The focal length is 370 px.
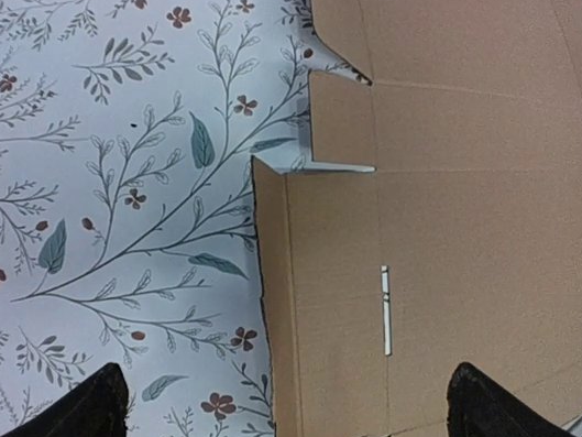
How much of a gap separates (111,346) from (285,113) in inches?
6.96

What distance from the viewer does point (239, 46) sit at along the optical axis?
224 mm

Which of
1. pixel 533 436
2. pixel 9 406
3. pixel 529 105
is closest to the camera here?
pixel 533 436

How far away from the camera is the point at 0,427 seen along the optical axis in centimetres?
17.3

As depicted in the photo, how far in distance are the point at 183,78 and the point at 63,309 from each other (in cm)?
15.9

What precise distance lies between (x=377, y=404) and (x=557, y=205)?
8.74 inches

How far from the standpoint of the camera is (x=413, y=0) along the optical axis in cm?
25.4

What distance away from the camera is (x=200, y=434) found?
20.2 cm

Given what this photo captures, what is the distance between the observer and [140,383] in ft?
0.646

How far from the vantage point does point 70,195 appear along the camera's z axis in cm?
19.7

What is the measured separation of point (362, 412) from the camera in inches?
8.69

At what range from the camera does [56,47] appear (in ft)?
0.652

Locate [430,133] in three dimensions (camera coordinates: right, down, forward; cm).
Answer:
(9.8, -5.8, 24.5)

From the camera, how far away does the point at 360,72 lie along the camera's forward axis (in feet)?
0.778

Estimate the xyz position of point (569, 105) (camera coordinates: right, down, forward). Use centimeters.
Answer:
(27.2, -10.6, 28.4)

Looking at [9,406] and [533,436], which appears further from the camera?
[9,406]

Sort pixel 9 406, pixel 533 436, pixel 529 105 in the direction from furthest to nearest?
pixel 529 105 > pixel 9 406 > pixel 533 436

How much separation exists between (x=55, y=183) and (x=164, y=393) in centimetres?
14.2

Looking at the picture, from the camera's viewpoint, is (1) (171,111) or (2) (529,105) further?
(2) (529,105)

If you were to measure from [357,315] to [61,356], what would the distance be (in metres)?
0.185

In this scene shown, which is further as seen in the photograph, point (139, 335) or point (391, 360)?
point (391, 360)

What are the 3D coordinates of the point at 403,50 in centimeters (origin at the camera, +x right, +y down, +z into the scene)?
(8.3, -12.2, 24.7)

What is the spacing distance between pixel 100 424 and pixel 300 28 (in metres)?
0.247
